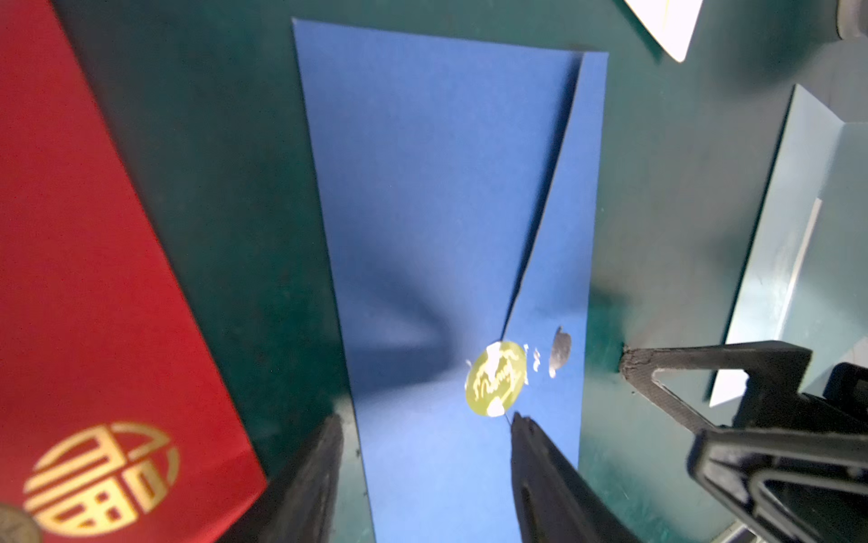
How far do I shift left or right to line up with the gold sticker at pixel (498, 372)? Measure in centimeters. Maybe 2.8 cm right.
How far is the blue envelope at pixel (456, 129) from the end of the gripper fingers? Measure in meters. About 0.090 m straight-line.
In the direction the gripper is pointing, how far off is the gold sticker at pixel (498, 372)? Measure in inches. 1.1 in.
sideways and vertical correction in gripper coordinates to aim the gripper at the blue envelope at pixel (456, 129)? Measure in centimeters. Move the gripper 0.8 cm right and 8.0 cm up.
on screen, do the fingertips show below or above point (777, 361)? The fingertips appear below point (777, 361) in the picture.
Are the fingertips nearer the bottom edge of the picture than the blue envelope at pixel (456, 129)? Yes.
